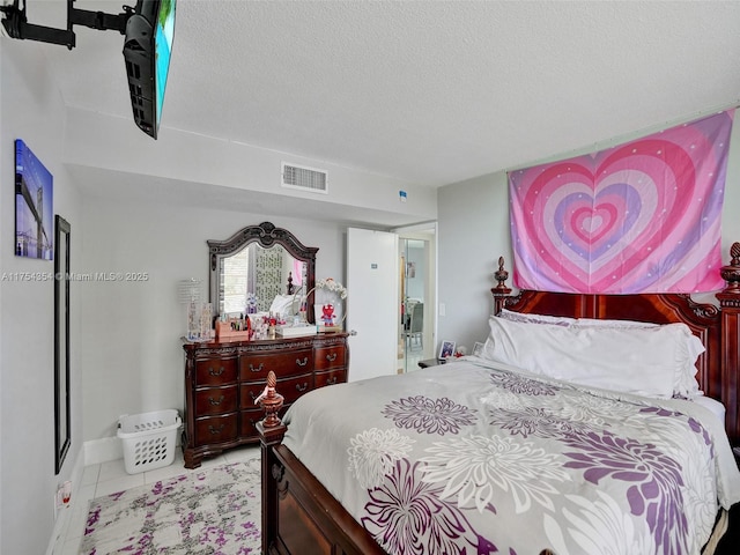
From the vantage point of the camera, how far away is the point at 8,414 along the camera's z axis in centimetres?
126

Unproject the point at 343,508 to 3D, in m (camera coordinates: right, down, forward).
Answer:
(-0.10, 0.85, 1.33)

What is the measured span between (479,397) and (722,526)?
1158 millimetres

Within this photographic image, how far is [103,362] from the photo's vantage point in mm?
2900

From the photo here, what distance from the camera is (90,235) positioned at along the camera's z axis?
2838mm

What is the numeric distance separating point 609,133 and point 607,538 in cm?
241

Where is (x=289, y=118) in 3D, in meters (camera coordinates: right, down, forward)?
(-0.49, -0.98, 2.21)

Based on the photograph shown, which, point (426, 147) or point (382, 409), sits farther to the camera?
point (426, 147)

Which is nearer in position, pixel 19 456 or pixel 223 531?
pixel 19 456

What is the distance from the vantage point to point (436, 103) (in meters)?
2.01

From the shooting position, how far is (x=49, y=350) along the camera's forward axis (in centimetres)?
179

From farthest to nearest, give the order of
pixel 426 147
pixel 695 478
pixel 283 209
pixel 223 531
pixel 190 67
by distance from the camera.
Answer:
pixel 283 209
pixel 426 147
pixel 223 531
pixel 190 67
pixel 695 478

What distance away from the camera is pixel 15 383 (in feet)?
4.37

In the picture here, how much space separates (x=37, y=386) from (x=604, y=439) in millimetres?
2374

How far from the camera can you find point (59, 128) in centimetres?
196

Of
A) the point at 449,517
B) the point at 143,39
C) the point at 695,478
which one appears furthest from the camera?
the point at 695,478

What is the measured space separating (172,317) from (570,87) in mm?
3324

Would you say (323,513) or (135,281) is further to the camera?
(135,281)

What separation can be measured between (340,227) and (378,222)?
439mm

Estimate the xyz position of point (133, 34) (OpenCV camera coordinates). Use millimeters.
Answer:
(-539, -555, 817)

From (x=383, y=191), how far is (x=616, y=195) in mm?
1827

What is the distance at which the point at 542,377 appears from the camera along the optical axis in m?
2.19

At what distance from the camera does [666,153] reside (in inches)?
86.7
